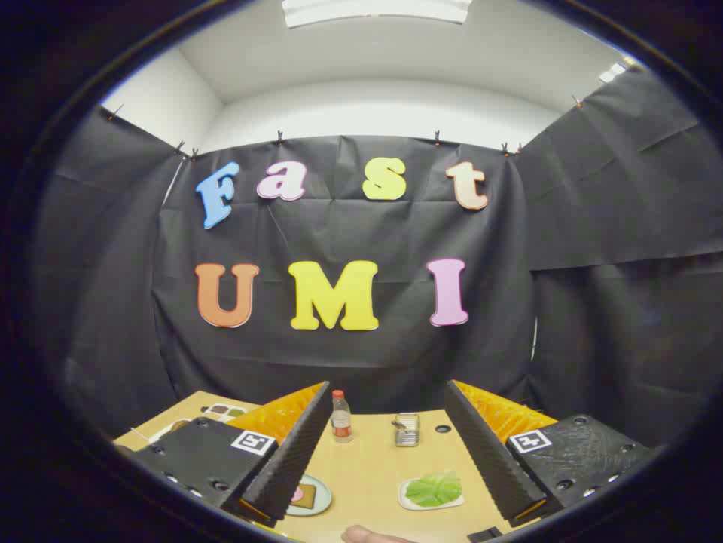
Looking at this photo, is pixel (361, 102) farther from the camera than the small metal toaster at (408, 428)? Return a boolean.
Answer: True
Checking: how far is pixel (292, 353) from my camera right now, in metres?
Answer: 0.934 metres.
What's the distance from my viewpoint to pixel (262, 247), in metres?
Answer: 1.001 metres.
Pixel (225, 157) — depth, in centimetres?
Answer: 108.4 centimetres.
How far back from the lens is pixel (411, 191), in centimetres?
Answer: 104.5 centimetres.
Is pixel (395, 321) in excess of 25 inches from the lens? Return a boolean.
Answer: True
